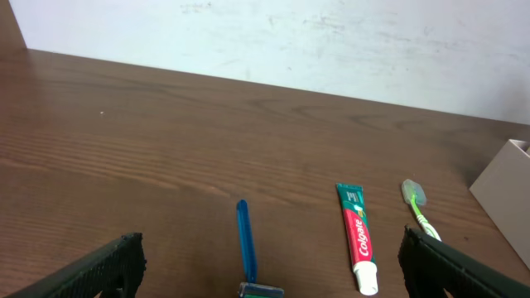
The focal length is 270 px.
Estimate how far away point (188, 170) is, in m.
0.348
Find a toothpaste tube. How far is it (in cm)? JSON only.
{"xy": [350, 191], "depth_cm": 34.0}
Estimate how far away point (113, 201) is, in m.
0.292
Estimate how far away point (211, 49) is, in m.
0.557
